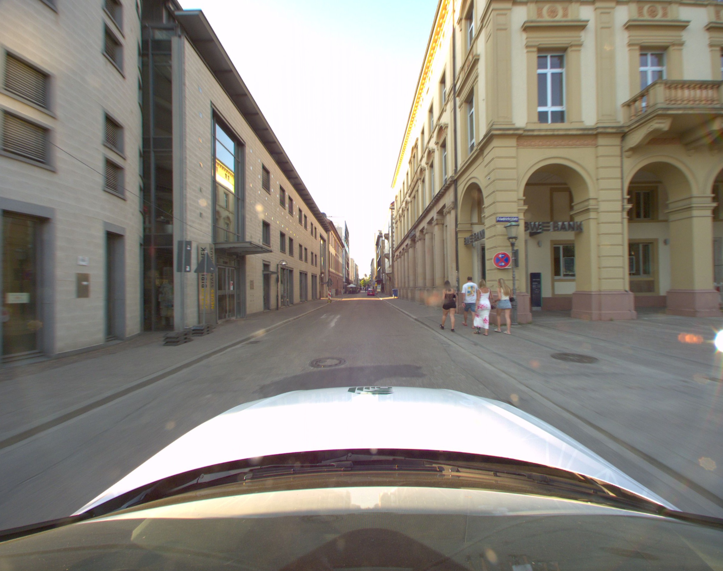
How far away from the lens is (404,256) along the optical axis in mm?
34795

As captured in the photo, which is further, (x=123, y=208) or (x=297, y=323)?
(x=297, y=323)

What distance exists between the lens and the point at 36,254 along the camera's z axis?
6.00m

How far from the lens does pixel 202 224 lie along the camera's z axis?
10.9 metres

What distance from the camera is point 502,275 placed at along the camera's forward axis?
8.44m

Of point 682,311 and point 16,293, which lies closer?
point 16,293

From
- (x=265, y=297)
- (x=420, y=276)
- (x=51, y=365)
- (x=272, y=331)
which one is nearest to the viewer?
(x=51, y=365)

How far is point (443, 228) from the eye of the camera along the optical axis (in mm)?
17892

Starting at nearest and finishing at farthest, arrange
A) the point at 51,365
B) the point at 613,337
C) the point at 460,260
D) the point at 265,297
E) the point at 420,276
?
the point at 51,365 → the point at 613,337 → the point at 460,260 → the point at 265,297 → the point at 420,276

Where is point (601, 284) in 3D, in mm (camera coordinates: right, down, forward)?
(8777, 29, 10101)

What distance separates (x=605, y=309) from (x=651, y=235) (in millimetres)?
8419

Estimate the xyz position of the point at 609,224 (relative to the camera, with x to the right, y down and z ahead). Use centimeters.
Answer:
(902, -218, 1006)

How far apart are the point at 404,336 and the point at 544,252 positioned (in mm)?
10889

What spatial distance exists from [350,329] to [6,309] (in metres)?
7.83

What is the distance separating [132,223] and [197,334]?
3.94m

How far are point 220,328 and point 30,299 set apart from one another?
5116 mm

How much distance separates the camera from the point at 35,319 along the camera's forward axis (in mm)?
7476

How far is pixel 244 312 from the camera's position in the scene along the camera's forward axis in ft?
48.4

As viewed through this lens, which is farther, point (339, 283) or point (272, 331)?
point (339, 283)

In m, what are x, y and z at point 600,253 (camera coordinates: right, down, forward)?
(8.74, -1.13, 10.08)

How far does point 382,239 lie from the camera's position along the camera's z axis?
64.8 m

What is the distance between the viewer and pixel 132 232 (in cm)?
842

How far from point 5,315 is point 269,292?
525 inches
